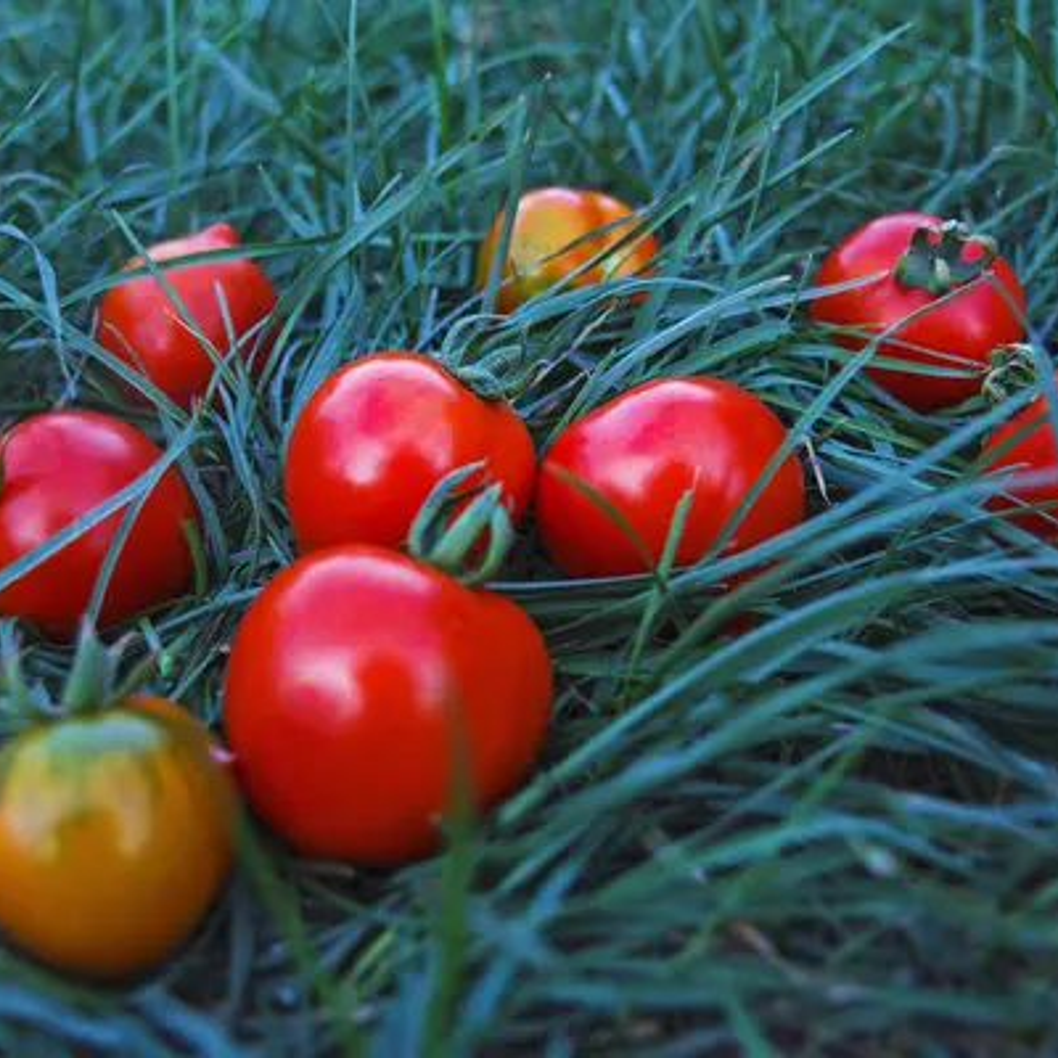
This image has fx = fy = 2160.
Prompt: Tell me the width of the tomato near (382,696) in the real world.
(a) 6 centimetres
(b) 3 centimetres
Response: a

Prompt: Tell me the distance between the camera and the tomato near (382,696).
(a) 32 centimetres
(b) 15 centimetres
(c) 4 centimetres
(d) 7 centimetres
Response: a

Prompt: the depth at the tomato calyx near (78,689)?
(a) 48 centimetres
(b) 72 centimetres
(c) 32 centimetres
Response: c

